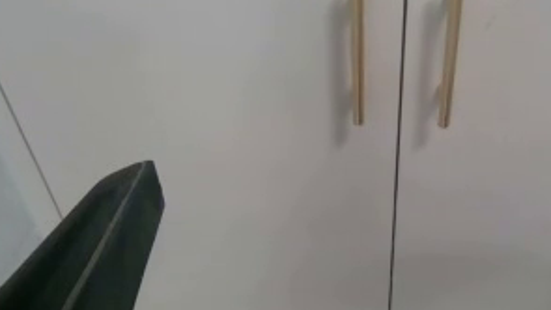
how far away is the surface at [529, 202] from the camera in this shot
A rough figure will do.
64 cm or so.
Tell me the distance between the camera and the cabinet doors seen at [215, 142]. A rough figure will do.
Roughly 65 cm.
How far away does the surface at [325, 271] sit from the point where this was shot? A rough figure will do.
Somewhere near 76 cm.
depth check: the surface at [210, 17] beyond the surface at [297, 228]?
nope
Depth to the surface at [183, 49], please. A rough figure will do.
Close to 58 cm.
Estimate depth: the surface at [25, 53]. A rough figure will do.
Maybe 61 cm.
